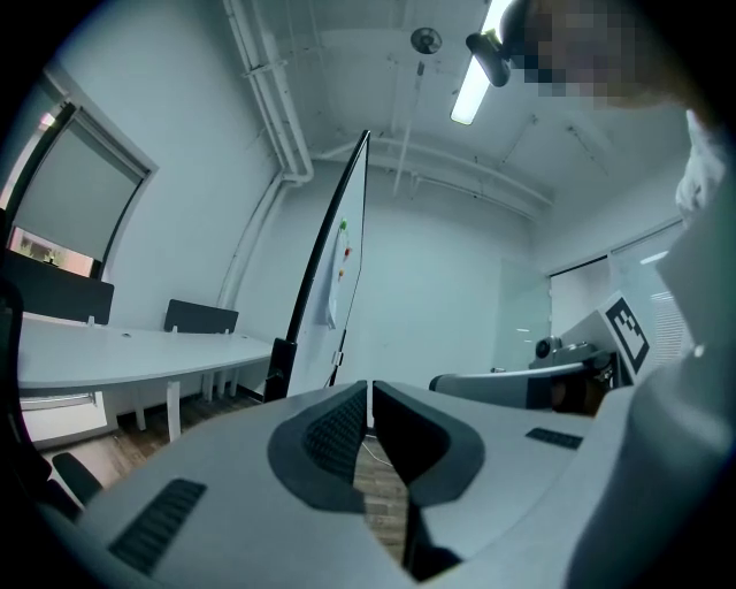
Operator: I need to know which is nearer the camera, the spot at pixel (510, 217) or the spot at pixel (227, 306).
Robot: The spot at pixel (227, 306)
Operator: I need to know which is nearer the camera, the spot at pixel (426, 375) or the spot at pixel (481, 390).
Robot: The spot at pixel (481, 390)
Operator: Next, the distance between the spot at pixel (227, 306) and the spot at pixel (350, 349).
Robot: Around 140 cm
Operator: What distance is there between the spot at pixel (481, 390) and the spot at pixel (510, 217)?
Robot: Around 308 cm
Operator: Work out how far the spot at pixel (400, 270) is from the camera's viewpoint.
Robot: Around 190 cm
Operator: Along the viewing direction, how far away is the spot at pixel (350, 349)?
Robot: Around 176 cm
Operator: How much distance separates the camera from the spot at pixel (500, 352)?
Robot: Around 173 cm
